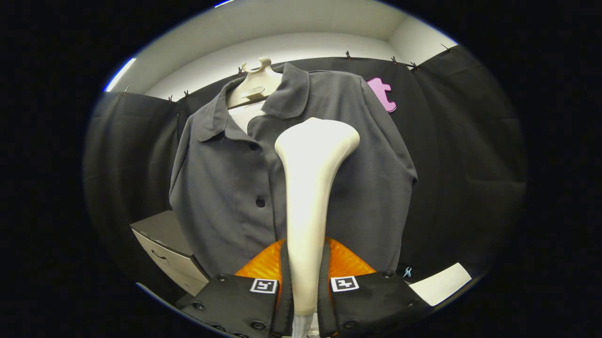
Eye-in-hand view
estimated depth of the white garment steamer located at (312, 188): 116 mm.
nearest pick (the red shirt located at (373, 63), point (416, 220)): Not in frame.
grey button-up shirt (x, y): (225, 188)
point (310, 176) → point (303, 176) length: 5 mm.
